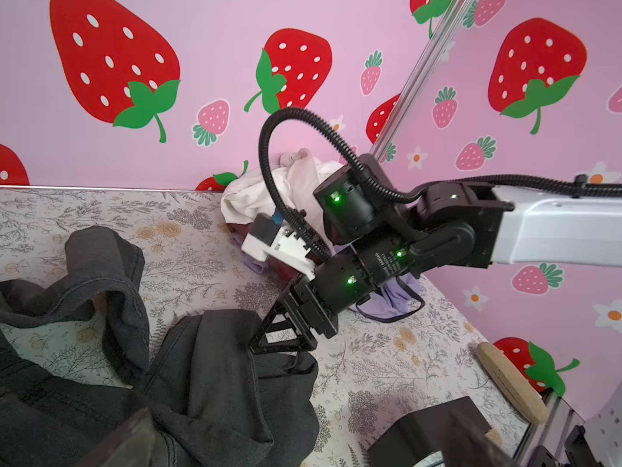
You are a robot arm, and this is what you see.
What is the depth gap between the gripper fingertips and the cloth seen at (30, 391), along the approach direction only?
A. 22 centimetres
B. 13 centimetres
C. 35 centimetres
B.
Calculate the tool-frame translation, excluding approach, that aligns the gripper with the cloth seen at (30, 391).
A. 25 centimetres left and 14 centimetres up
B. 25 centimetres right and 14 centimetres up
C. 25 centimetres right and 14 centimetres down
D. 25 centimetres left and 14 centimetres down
D.
